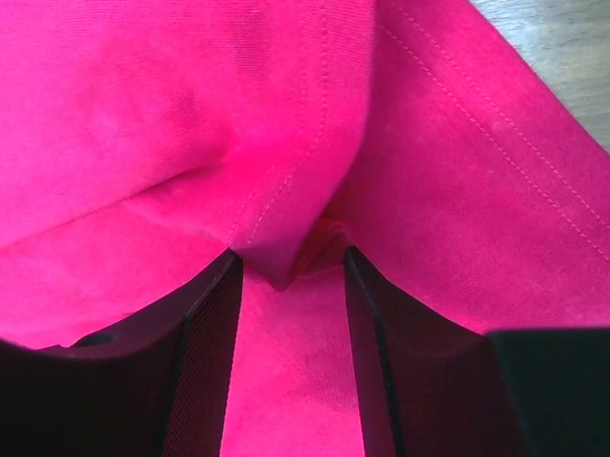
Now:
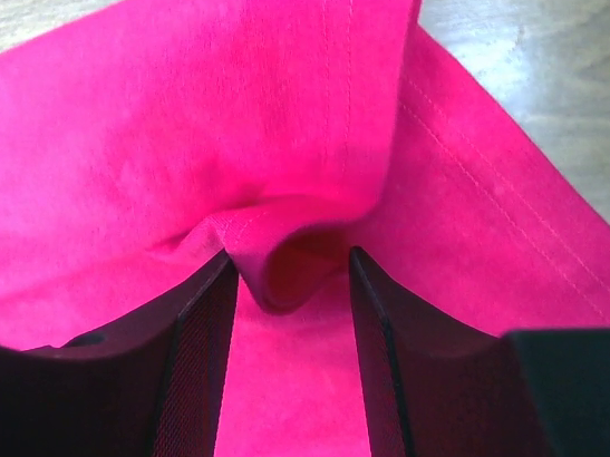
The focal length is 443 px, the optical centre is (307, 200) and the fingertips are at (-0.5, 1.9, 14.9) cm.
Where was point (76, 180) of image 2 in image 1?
[46, 125]
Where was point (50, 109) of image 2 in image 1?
[13, 49]
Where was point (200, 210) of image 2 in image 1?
[177, 153]
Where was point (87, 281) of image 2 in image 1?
[69, 235]
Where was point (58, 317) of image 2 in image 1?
[43, 274]
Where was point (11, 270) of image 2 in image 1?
out of view
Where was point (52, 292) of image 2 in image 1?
[35, 248]
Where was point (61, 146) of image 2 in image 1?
[28, 89]
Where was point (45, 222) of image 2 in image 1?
[18, 172]
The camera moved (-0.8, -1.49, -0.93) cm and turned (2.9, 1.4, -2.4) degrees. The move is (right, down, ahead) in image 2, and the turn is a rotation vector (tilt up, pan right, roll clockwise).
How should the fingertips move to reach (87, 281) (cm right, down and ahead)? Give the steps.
Match in image 1: (69, 235)
Lens distortion: small
Corrected for the turn = (69, 235) rotated by (-2.9, -1.4, 2.4) degrees = (52, 248)
Parallax in x = 52 - 87 = -35 px
Pixels from centre = 52 - 307 = -255 px
Depth = (focal length * move right - pixels from centre * move ahead) / parallax = (443 * (-0.8) - (-255) * (-0.93)) / (-35) = (-354.4 - 237.15) / (-35) = -591.55 / (-35) = 16.9 cm
Right of the camera = (x - centre x) * depth / focal length = (87 - 307) * 16.9 / 443 = -8.4 cm
Down from the camera = (y - centre y) * depth / focal length = (281 - 200) * 16.9 / 443 = 3.1 cm
From the fingertips = (right, down, depth) - fingertips = (-8.4, 3.1, 16.9) - (-0.5, 1.9, 14.9) = (-7.9, 1.2, 2.0) cm
Between the fingers? no
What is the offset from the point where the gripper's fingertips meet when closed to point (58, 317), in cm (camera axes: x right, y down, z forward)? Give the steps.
Match in image 1: (43, 274)
Lens distortion: small
Corrected for the turn = (43, 274) rotated by (-2.9, -1.4, 2.4) degrees = (22, 287)
Parallax in x = 22 - 58 = -36 px
Pixels from centre = 22 - 307 = -285 px
Depth = (focal length * move right - pixels from centre * move ahead) / parallax = (443 * (-0.8) - (-285) * (-0.93)) / (-36) = (-354.4 - 265.05) / (-36) = -619.45 / (-36) = 17.2 cm
Right of the camera = (x - centre x) * depth / focal length = (58 - 307) * 17.2 / 443 = -9.7 cm
Down from the camera = (y - centre y) * depth / focal length = (317 - 200) * 17.2 / 443 = 4.5 cm
From the fingertips = (right, down, depth) - fingertips = (-9.7, 4.5, 17.2) - (-0.5, 1.9, 14.9) = (-9.2, 2.6, 2.3) cm
Between the fingers? no
